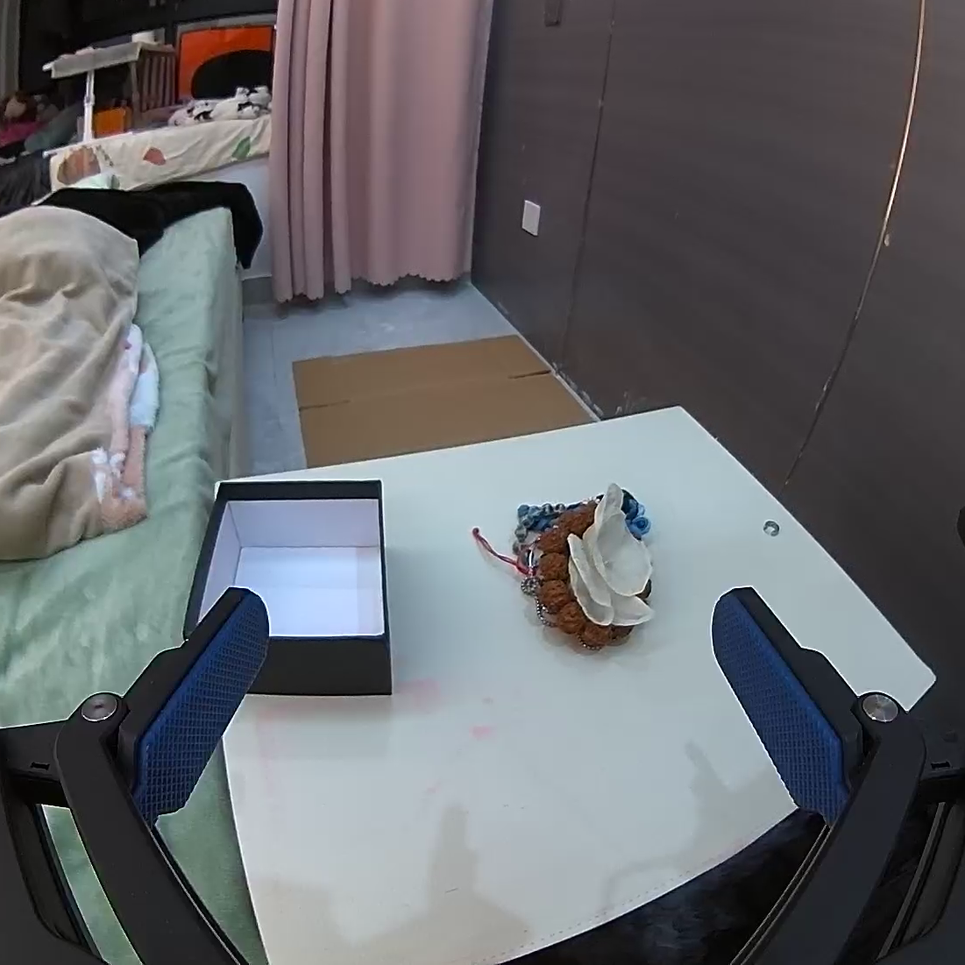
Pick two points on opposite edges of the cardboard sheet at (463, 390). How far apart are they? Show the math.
True size ≈ 66.1 cm
Endpoints: (300, 414), (556, 378)
Size in the image = √((556 − 300)² + (414 − 378)²) = 259 px
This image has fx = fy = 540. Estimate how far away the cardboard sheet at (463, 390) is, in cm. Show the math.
Depth = focal length × true size / size in the image = 540 × 66.1 / 259 = 137.8 cm
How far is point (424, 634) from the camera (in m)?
0.304
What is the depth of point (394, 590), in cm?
32.8
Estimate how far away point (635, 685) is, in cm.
28.2
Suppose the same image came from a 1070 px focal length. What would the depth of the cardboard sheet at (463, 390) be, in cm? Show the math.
Depth = focal length × true size / size in the image = 1070 × 66.1 / 259 = 273.1 cm
